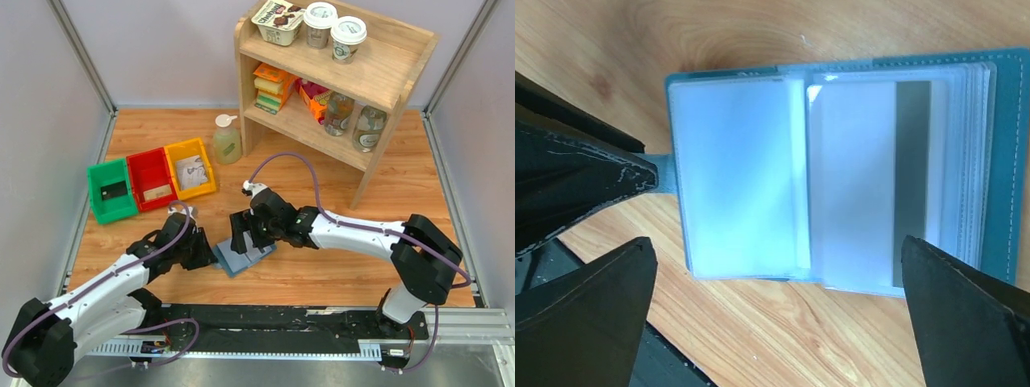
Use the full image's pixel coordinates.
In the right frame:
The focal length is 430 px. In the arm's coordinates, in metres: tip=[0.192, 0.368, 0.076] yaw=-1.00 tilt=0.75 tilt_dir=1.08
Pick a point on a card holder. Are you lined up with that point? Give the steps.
Card holder: at (1012, 160)
Where the gripper would land if it went straight down: (811, 213)
Gap right in the picture ≈ 0.078 m
Gap up in the picture ≈ 0.027 m
Picture right, in the arm's axes = (cos(yaw), sin(yaw)) = (cos(-1.00), sin(-1.00)) = (0.540, -0.841)
Picture up, in the arm's axes = (-sin(yaw), cos(yaw)) = (0.841, 0.540)
Move = gap right × picture right + gap up × picture up = 0.078 × (0.540, -0.841) + 0.027 × (0.841, 0.540) = (0.065, -0.051) m
Target = tip + move = (0.192, 0.368) + (0.065, -0.051) = (0.257, 0.317) m
Length of the move = √(0.065² + (-0.051)²) = 0.083 m
Lined up (within 0.02 m)? 0.083 ≥ 0.02, so no
